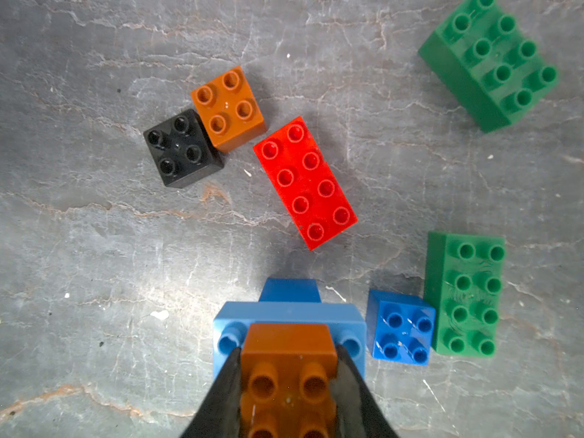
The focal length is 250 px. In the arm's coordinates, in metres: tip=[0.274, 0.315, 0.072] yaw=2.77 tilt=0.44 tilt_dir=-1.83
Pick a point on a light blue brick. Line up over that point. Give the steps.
Light blue brick: at (286, 313)
Where the gripper would land: (289, 358)
Gap right in the image ≈ -0.002 m
Gap up in the image ≈ 0.011 m
Image right, in the arm's axes = (cos(yaw), sin(yaw)) = (cos(2.77), sin(2.77)) = (-0.932, 0.363)
Image up, in the arm's axes = (-sin(yaw), cos(yaw)) = (-0.363, -0.932)
Move = gap right × image right + gap up × image up = -0.002 × (-0.932, 0.363) + 0.011 × (-0.363, -0.932) = (-0.002, -0.011) m
Target = tip + move = (0.274, 0.315) + (-0.002, -0.011) = (0.272, 0.304) m
Distance to move = √((-0.002)² + (-0.011)²) = 0.011 m
Lined up before the move (within 0.02 m)? 0.011 < 0.02, so yes
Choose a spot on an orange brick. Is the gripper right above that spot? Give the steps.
Orange brick: at (286, 379)
Where the gripper would land: (289, 358)
Gap right in the image ≈ 0.000 m
Gap up in the image ≈ 0.002 m
Image right, in the arm's axes = (cos(yaw), sin(yaw)) = (cos(2.77), sin(2.77)) = (-0.932, 0.363)
Image up, in the arm's axes = (-sin(yaw), cos(yaw)) = (-0.363, -0.932)
Move = gap right × image right + gap up × image up = 0.000 × (-0.932, 0.363) + 0.002 × (-0.363, -0.932) = (-0.001, -0.002) m
Target = tip + move = (0.274, 0.315) + (-0.001, -0.002) = (0.273, 0.313) m
Distance to move = √((-0.001)² + (-0.002)²) = 0.002 m
Lined up (within 0.02 m)? 0.002 < 0.02, so yes
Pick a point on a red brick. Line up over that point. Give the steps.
Red brick: at (304, 182)
Where the gripper would land: (289, 358)
Gap right in the image ≈ 0.006 m
Gap up in the image ≈ 0.068 m
Image right, in the arm's axes = (cos(yaw), sin(yaw)) = (cos(2.77), sin(2.77)) = (-0.932, 0.363)
Image up, in the arm's axes = (-sin(yaw), cos(yaw)) = (-0.363, -0.932)
Move = gap right × image right + gap up × image up = 0.006 × (-0.932, 0.363) + 0.068 × (-0.363, -0.932) = (-0.030, -0.061) m
Target = tip + move = (0.274, 0.315) + (-0.030, -0.061) = (0.244, 0.254) m
Distance to move = √((-0.030)² + (-0.061)²) = 0.068 m
Lined up before the move (within 0.02 m)? 0.068 ≥ 0.02, so no
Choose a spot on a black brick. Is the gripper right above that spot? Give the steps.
Black brick: at (181, 148)
Where the gripper would land: (289, 358)
Gap right in the image ≈ -0.063 m
Gap up in the image ≈ 0.086 m
Image right, in the arm's axes = (cos(yaw), sin(yaw)) = (cos(2.77), sin(2.77)) = (-0.932, 0.363)
Image up, in the arm's axes = (-sin(yaw), cos(yaw)) = (-0.363, -0.932)
Move = gap right × image right + gap up × image up = -0.063 × (-0.932, 0.363) + 0.086 × (-0.363, -0.932) = (0.027, -0.103) m
Target = tip + move = (0.274, 0.315) + (0.027, -0.103) = (0.301, 0.212) m
Distance to move = √(0.027² + (-0.103)²) = 0.106 m
Lined up (within 0.02 m)? 0.106 ≥ 0.02, so no
